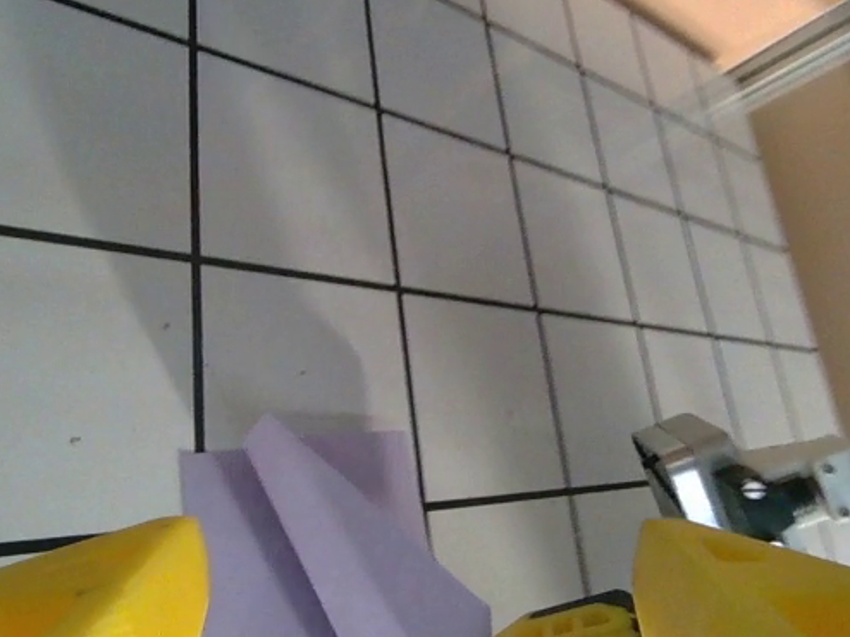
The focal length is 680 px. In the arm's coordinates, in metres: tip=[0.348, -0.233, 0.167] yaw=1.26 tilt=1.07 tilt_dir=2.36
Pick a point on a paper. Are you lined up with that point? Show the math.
Paper: at (336, 613)
Spot straight below the gripper: (84, 585)
Gap right in the image ≈ 0.083 m
Gap up in the image ≈ -0.008 m
Image right, in the arm's axes = (cos(yaw), sin(yaw)) = (cos(1.26), sin(1.26)) = (0.306, 0.952)
Image up, in the arm's axes = (-sin(yaw), cos(yaw)) = (-0.952, 0.306)
Move = gap right × image right + gap up × image up = 0.083 × (0.306, 0.952) + (-0.008) × (-0.952, 0.306) = (0.033, 0.077) m
Goal = tip + move = (0.348, -0.233) + (0.033, 0.077) = (0.381, -0.156) m
Distance to move = √(0.033² + 0.077²) = 0.084 m
Lined up (within 0.02 m)? 0.084 ≥ 0.02, so no
